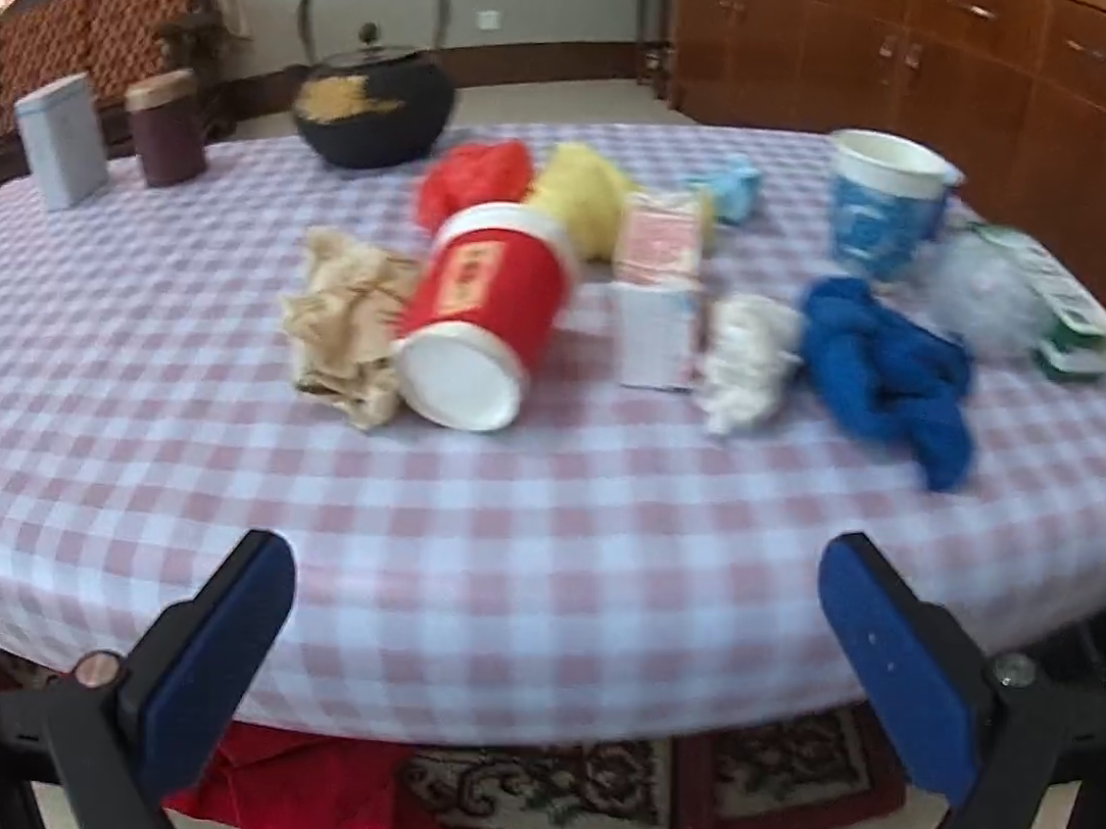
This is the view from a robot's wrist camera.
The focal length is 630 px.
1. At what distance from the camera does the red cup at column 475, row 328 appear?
roughly 22.7 cm
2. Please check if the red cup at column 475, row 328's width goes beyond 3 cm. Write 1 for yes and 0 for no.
1
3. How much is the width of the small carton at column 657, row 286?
roughly 3.7 cm
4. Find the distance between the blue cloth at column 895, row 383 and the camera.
roughly 23.3 cm
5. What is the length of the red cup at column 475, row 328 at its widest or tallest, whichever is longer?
roughly 9.9 cm
